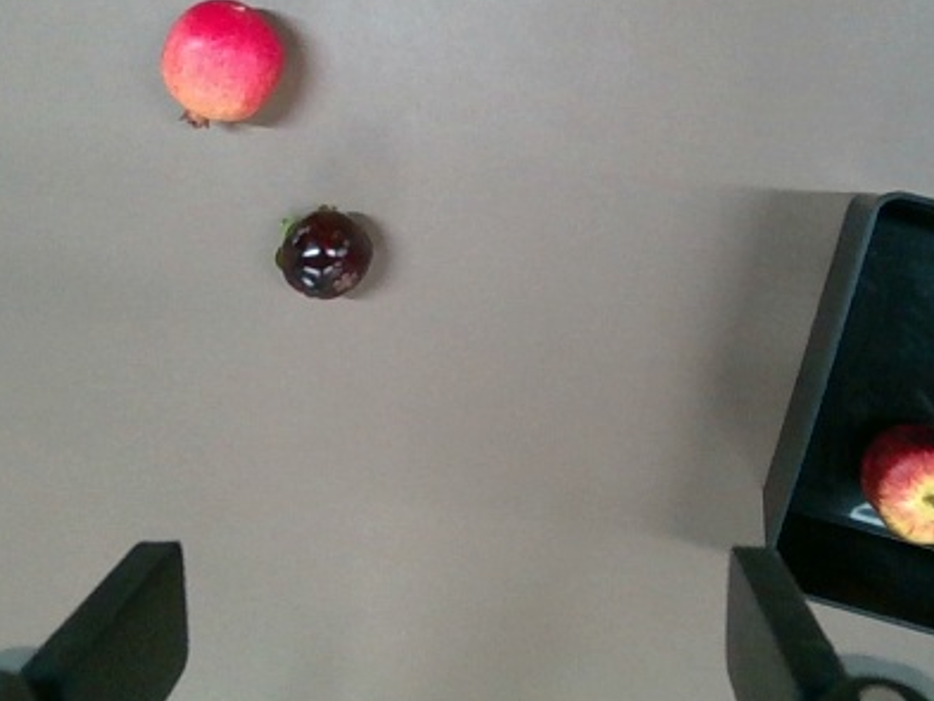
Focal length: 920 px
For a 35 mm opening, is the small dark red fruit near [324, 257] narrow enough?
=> nope
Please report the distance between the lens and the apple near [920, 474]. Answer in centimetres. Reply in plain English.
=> Relative to the camera, the apple near [920, 474] sits at a depth of 55.0 cm.
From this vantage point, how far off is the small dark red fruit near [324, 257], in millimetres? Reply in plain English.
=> The small dark red fruit near [324, 257] is at a depth of 605 mm.
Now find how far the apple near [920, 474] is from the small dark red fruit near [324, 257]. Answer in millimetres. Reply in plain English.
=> The segment joining the small dark red fruit near [324, 257] and the apple near [920, 474] has a length of 394 mm.
